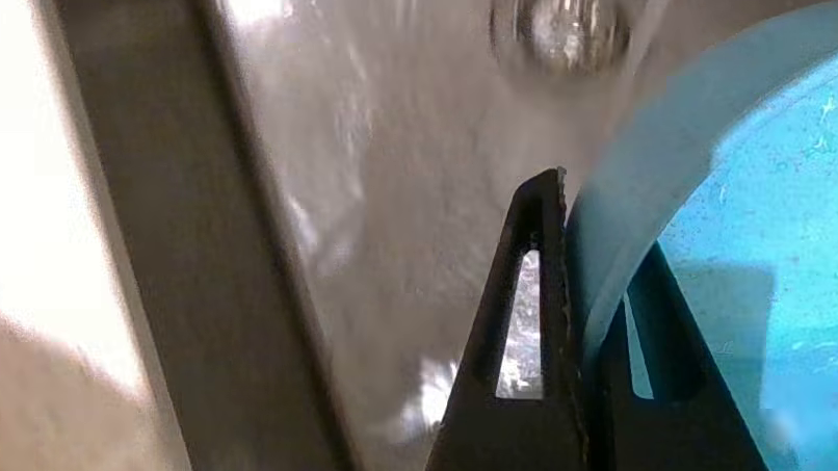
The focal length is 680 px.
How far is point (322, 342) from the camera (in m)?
0.418
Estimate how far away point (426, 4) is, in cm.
46.1
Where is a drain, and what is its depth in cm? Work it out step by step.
Position in the image: (557, 21)
Edge pixels: (492, 22), (625, 22)
Size in the image = 625 - 492 = 133 px
Real size ≈ 9.2 cm
Distance from the camera = focal length * real size / size in the image = 680 * 9.2 / 133 = 47.0 cm
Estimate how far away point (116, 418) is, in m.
0.206
